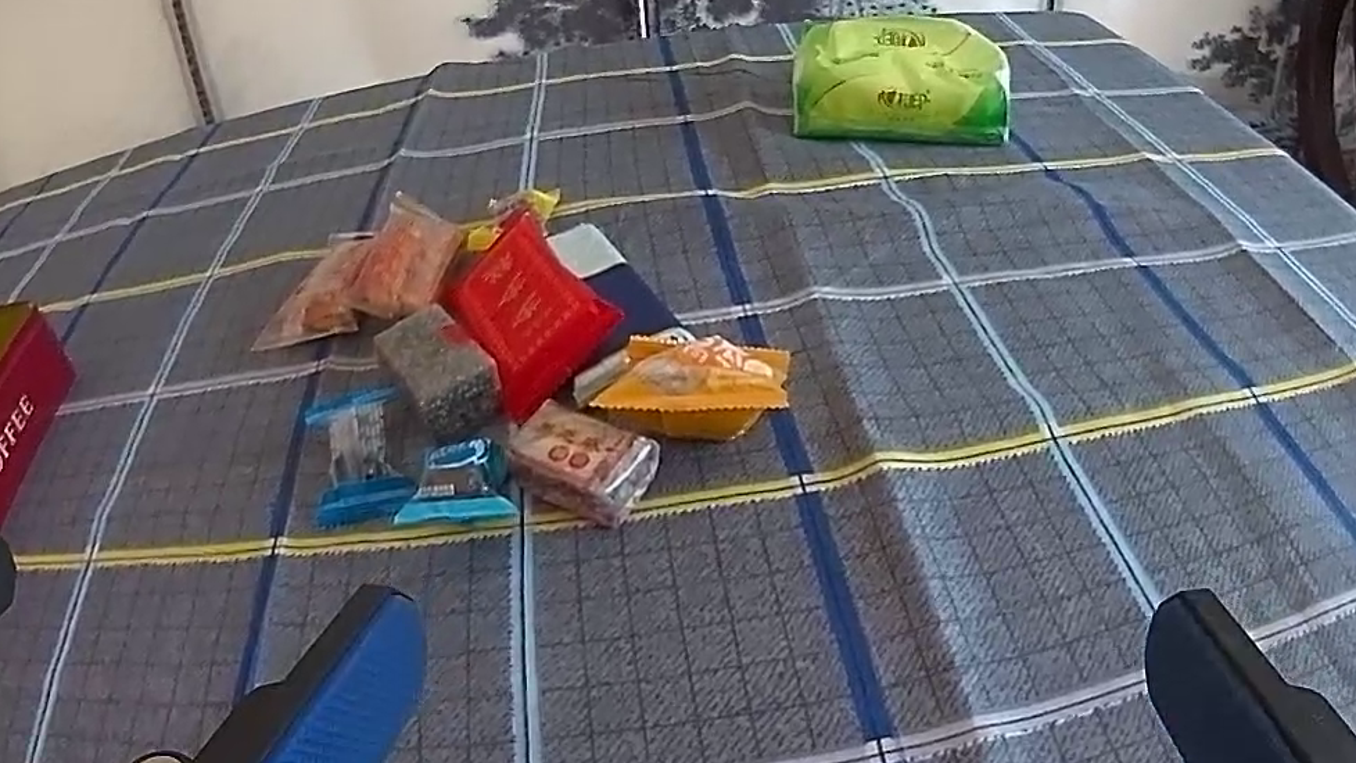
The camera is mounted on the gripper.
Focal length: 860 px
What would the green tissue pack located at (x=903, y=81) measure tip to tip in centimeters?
Estimated 13.7 centimetres.
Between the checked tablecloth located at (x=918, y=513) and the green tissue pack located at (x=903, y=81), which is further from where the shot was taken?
Farther: the green tissue pack
